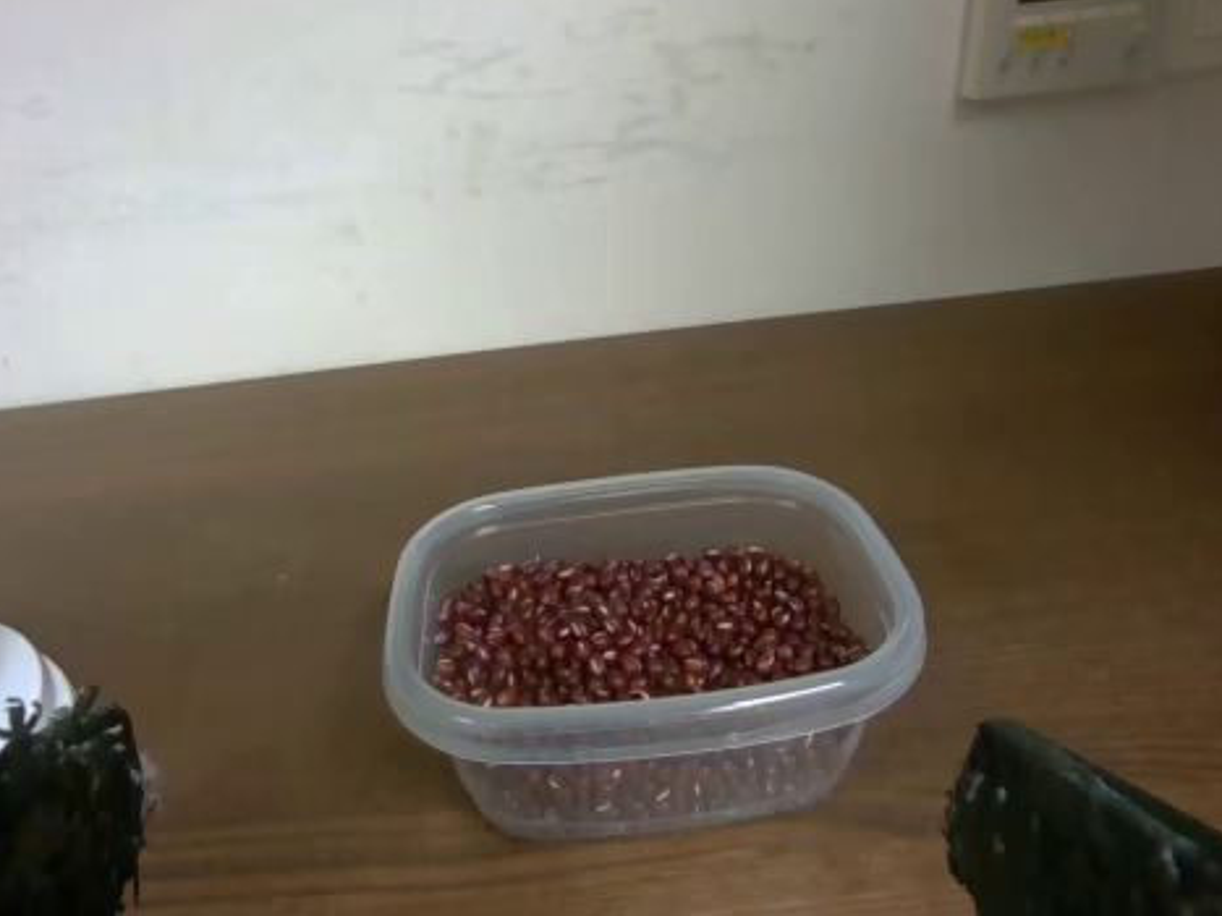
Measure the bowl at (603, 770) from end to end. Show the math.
Physical size ≈ 15.4 cm
Opposite edges: (383, 683), (921, 623)
Size in the image = √((921 − 383)² + (683 − 623)²) = 541 px
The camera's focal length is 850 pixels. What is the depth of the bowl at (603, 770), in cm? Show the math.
Distance = focal length × physical size ÷ size in the image = 850 × 15.4 ÷ 541 = 24.2 cm
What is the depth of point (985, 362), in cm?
53.6
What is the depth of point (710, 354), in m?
0.59
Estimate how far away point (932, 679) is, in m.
0.32
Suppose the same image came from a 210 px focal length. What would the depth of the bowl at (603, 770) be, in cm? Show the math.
Distance = focal length × physical size ÷ size in the image = 210 × 15.4 ÷ 541 = 6.0 cm
